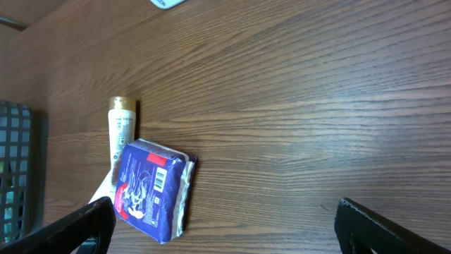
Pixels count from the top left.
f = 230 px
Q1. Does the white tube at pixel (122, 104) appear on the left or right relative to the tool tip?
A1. left

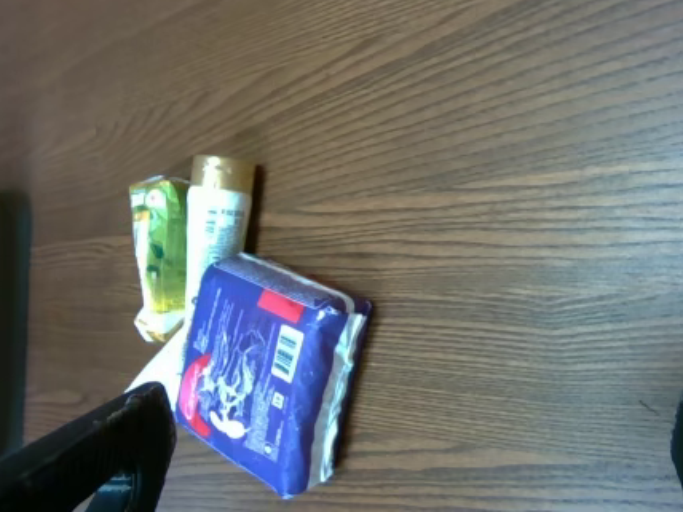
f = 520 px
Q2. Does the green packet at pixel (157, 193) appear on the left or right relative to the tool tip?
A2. left

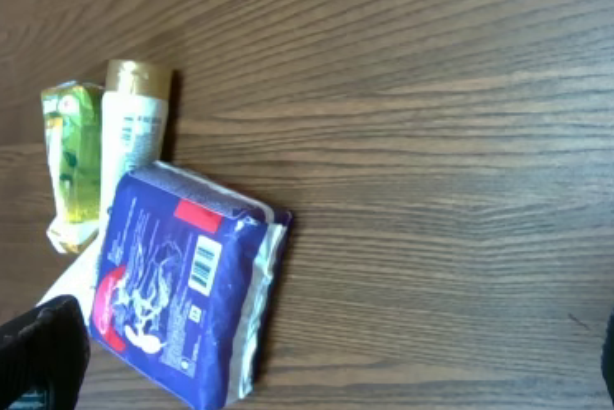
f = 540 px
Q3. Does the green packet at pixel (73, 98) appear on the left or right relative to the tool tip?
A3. left

